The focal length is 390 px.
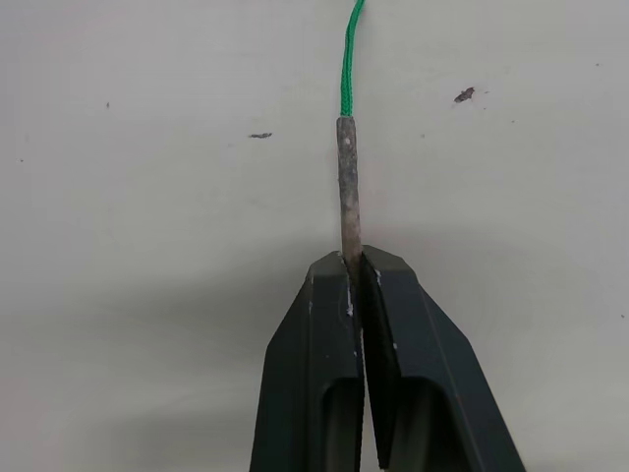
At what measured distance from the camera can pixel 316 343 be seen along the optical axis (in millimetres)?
63

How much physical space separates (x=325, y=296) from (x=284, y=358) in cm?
1.3

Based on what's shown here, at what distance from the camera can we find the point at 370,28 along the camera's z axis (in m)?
0.104

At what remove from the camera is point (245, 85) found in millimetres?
104

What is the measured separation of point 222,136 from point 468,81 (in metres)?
0.071

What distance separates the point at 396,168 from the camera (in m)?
0.104

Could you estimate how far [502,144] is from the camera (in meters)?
0.108

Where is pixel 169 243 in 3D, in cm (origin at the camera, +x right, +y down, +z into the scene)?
(-3.9, 0.3, 10.2)

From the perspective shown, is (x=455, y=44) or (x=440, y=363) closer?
(x=440, y=363)

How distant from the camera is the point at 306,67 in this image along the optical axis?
10.4 cm

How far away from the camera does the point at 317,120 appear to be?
0.103 metres

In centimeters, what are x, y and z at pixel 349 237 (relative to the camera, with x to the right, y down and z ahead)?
(0.9, 0.1, 9.7)

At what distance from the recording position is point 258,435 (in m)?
0.056

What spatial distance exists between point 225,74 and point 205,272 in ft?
0.177

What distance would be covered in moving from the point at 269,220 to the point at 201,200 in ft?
0.063

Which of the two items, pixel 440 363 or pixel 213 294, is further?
pixel 213 294

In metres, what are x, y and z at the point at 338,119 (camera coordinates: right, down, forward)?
(0.006, -0.030, 0.101)

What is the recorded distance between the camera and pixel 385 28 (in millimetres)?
104

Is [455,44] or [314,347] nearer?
[314,347]

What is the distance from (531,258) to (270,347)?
7.8cm
